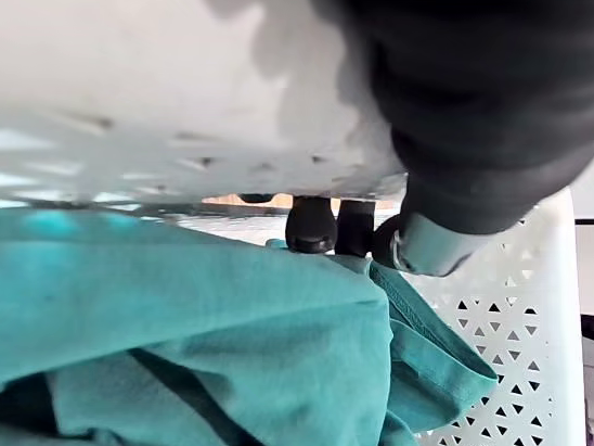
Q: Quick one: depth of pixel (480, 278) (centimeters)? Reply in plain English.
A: Pixel (480, 278) sits about 18.0 centimetres away.
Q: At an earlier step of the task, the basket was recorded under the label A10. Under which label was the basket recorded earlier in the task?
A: Label A10
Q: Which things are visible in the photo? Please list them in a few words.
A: Teal fabric, white perforated basket, black robotic gripper
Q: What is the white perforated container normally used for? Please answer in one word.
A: Storage
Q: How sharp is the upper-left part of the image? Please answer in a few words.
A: Blurry and out of focus
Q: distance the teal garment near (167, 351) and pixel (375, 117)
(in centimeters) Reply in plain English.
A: Best guess: 7.0 centimetres.
